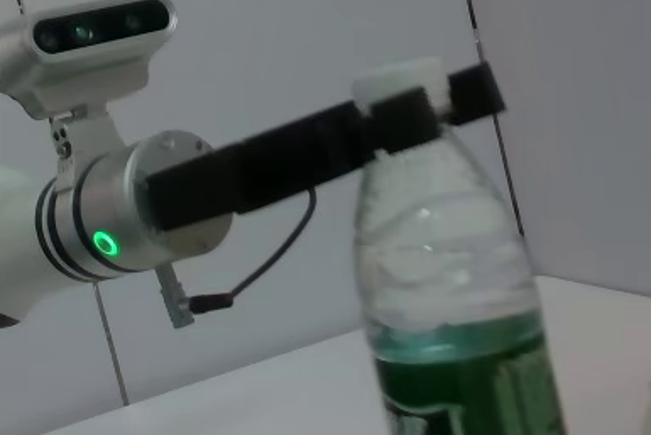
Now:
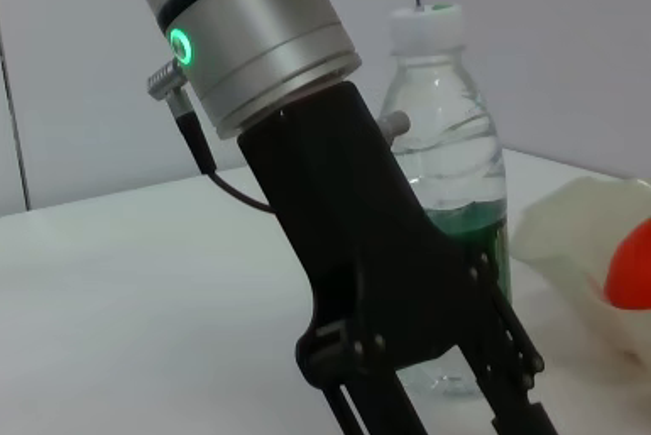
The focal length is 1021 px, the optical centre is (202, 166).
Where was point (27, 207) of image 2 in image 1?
[125, 402]
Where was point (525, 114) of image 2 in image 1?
[632, 257]
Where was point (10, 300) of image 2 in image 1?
out of view
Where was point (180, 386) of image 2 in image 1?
out of view
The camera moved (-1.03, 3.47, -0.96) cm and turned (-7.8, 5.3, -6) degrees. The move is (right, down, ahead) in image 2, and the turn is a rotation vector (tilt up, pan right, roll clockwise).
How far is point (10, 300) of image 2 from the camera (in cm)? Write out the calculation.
Match in image 1: out of view, so can't triangulate
Estimated depth ≈ 68.4 cm
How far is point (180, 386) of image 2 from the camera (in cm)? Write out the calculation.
Match in image 1: out of view, so can't triangulate
Estimated depth ≈ 52.4 cm
